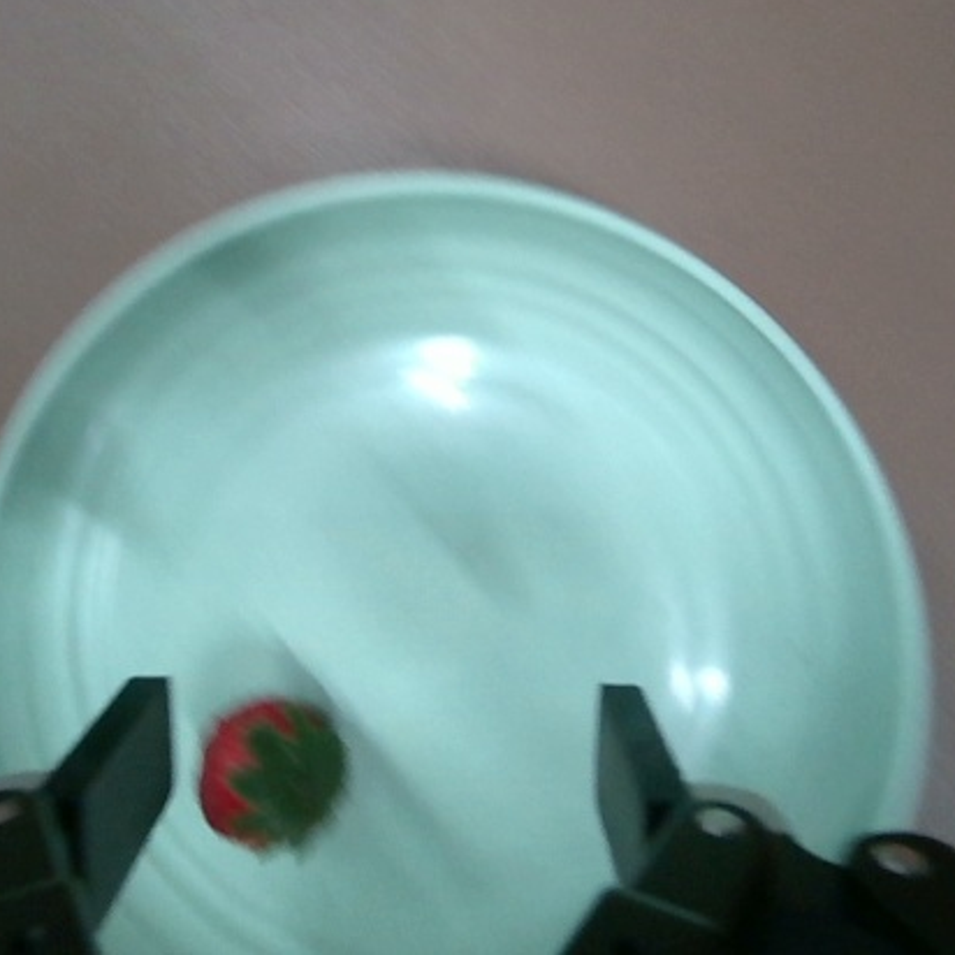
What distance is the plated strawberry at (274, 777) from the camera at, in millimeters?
188 mm
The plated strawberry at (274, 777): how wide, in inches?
1.3 in
